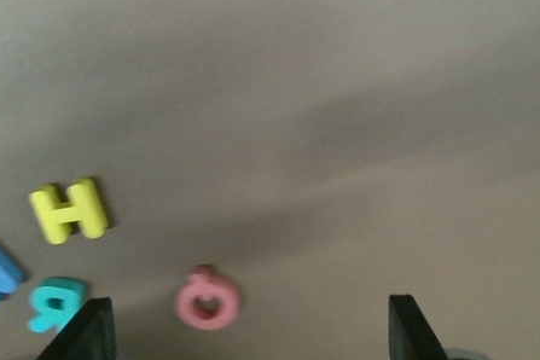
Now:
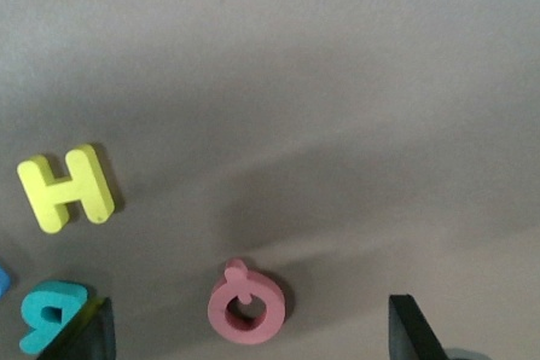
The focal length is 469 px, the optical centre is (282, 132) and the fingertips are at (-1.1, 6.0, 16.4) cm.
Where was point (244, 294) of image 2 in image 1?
[206, 293]
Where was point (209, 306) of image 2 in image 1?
[178, 303]
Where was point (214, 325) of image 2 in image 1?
[181, 317]
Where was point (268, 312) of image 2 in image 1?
[226, 305]
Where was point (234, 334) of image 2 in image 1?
[198, 322]
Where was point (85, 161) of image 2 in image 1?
[85, 192]
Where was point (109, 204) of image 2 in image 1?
[104, 224]
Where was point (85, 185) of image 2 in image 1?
[85, 210]
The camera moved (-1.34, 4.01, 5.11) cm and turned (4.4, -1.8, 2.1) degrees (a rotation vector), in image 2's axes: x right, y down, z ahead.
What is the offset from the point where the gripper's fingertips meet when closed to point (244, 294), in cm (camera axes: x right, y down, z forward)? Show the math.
Match in image 1: (206, 293)
Lens distortion: small
With the camera's turn undone = (206, 293) rotated by (-4.4, 1.8, -2.1) degrees = (226, 336)
Shift in y = 336 - 294 = 42 px
Pixels from centre = 336 - 132 = 204 px
Depth = (focal length × move down - pixels from centre × move ahead) / shift = (469 × 4.01 - 204 × 5.11) / 42 = (1880.69 - 1042.44) / 42 = 838.25 / 42 = 20.0 cm
Right of the camera = (x - centre x) × depth / focal length = (244 - 282) × 20.0 / 469 = -1.6 cm
Down from the camera = (y - centre y) × depth / focal length = (294 - 132) × 20.0 / 469 = 6.9 cm
Offset = (right, down, depth) - fingertips = (-1.6, 6.9, 20.0) - (-1.1, 6.0, 16.4) = (-0.5, 0.9, 3.6) cm
Is that point where the fingertips would close? no
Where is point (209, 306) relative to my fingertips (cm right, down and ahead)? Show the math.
Match in image 1: (178, 303)
Lens distortion: small
With the camera's turn undone = (178, 303) rotated by (-4.4, 1.8, -2.1) degrees = (197, 347)
Shift in y = 347 - 306 = 41 px
Pixels from centre = 347 - 132 = 215 px
Depth = (focal length × move down - pixels from centre × move ahead) / shift = (469 × 4.01 - 215 × 5.11) / 41 = (1880.69 - 1098.65) / 41 = 782.04 / 41 = 19.1 cm
Right of the camera = (x - centre x) × depth / focal length = (209 - 282) × 19.1 / 469 = -3.0 cm
Down from the camera = (y - centre y) × depth / focal length = (306 - 132) × 19.1 / 469 = 7.1 cm
Offset = (right, down, depth) - fingertips = (-3.0, 7.1, 19.1) - (-1.1, 6.0, 16.4) = (-1.9, 1.1, 2.7) cm
Is that point where the fingertips would close? no
